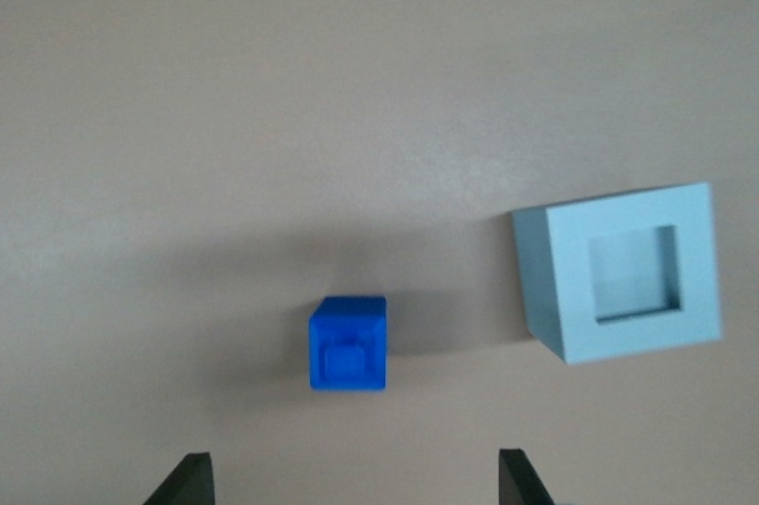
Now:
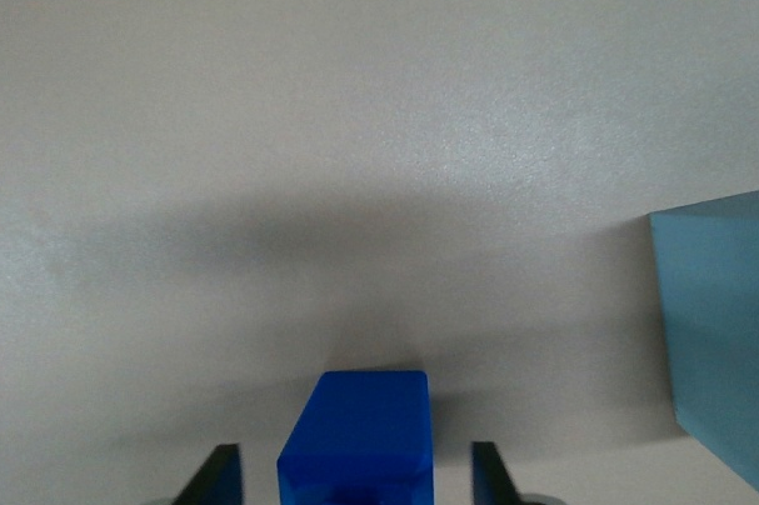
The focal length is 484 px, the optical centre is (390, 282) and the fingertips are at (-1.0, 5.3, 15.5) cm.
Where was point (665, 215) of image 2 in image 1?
[520, 212]
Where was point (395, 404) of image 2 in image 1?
[368, 305]
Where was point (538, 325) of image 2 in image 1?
[451, 271]
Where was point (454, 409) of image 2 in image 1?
[401, 318]
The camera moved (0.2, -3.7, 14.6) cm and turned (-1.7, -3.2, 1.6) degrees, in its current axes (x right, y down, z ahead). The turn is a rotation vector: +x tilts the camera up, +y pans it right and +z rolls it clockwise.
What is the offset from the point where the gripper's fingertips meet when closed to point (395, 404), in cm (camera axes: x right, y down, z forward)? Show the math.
In image 1: (368, 305)
Lens distortion: small
Corrected for the turn = (368, 305) rotated by (1.7, 3.2, -1.6) degrees = (396, 291)
Parallax in y = 291 - 404 = -113 px
Pixels from centre = 291 - 282 = 9 px
Depth = (focal length * move down - pixels from centre * move ahead) / parallax = (484 * (-3.7) - 9 * 14.6) / (-113) = (-1790.8 - 131.4) / (-113) = -1922.2 / (-113) = 17.0 cm
Right of the camera = (x - centre x) * depth / focal length = (395 - 390) * 17.0 / 484 = 0.2 cm
Down from the camera = (y - centre y) * depth / focal length = (404 - 282) * 17.0 / 484 = 4.3 cm
Offset = (right, down, depth) - fingertips = (0.2, 4.3, 17.0) - (-1.0, 5.3, 15.5) = (1.2, -1.0, 1.5) cm
Between the fingers? no
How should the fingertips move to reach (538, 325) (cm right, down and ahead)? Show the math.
In image 1: (451, 271)
Lens distortion: small
Corrected for the turn = (451, 271) rotated by (1.7, 3.2, -1.6) degrees = (478, 254)
Parallax in y = 254 - 325 = -71 px
Pixels from centre = 254 - 282 = -28 px
Depth = (focal length * move down - pixels from centre * move ahead) / parallax = (484 * (-3.7) - (-28) * 14.6) / (-71) = (-1790.8 - (-408.8)) / (-71) = -1382 / (-71) = 19.5 cm
Right of the camera = (x - centre x) * depth / focal length = (538 - 390) * 19.5 / 484 = 6.0 cm
Down from the camera = (y - centre y) * depth / focal length = (325 - 282) * 19.5 / 484 = 1.7 cm
Offset = (right, down, depth) - fingertips = (6.0, 1.7, 19.5) - (-1.0, 5.3, 15.5) = (7.0, -3.6, 4.0) cm
Between the fingers? no
